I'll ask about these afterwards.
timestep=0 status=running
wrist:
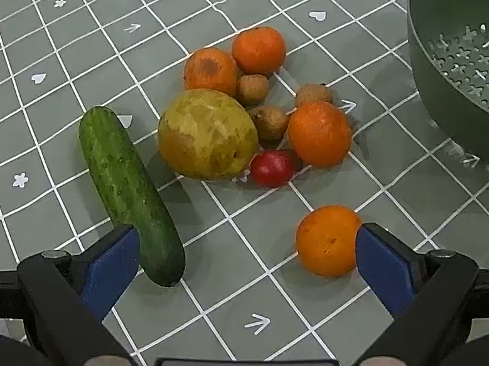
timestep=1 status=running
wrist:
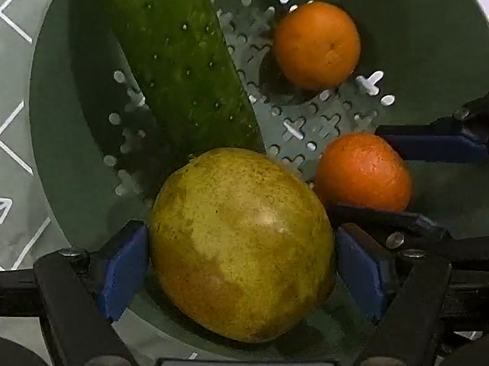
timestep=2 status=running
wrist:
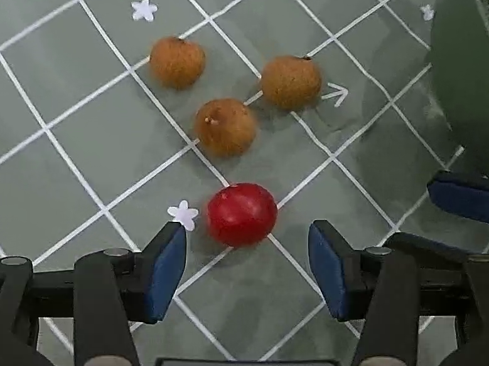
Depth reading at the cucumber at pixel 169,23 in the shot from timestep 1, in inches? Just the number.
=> 6.1
